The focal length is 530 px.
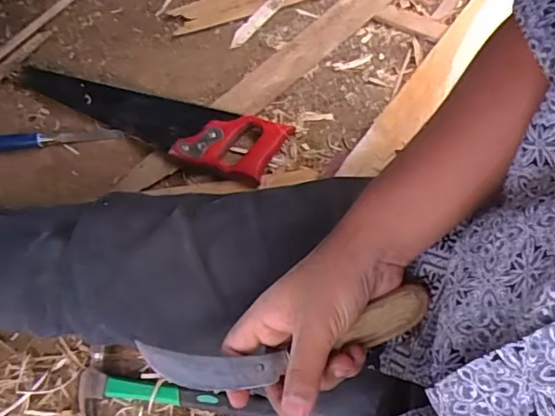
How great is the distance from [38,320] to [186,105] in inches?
14.06

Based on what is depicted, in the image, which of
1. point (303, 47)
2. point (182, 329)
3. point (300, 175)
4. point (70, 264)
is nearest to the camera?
point (182, 329)

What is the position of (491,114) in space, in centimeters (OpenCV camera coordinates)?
(13.8, -6.0, 34.2)

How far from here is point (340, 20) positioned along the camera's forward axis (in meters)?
0.761

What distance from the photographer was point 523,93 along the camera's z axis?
0.333m

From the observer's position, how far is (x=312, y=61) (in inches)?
29.51

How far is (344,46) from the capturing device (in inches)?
29.34

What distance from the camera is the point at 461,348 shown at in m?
0.278

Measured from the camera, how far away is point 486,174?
0.345 m

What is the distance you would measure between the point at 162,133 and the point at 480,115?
499 mm

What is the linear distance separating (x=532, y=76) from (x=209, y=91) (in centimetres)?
51.9

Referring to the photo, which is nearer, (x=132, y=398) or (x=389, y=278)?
(x=389, y=278)

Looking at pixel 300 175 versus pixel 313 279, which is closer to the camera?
pixel 313 279

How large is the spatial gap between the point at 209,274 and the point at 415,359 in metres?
0.193

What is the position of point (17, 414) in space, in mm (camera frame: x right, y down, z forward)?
(-303, 241, 617)

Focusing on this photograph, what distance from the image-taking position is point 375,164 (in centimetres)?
63.1

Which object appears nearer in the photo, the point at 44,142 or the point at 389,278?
the point at 389,278

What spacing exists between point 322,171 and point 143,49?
14.98 inches

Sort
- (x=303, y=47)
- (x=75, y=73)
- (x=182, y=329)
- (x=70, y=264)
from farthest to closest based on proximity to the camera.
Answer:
(x=75, y=73) → (x=303, y=47) → (x=70, y=264) → (x=182, y=329)

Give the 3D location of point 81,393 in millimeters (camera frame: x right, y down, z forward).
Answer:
(-227, 216, 615)

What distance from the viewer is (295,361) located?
1.121 feet

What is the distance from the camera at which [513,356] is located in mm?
234

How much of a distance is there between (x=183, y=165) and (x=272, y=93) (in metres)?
0.161
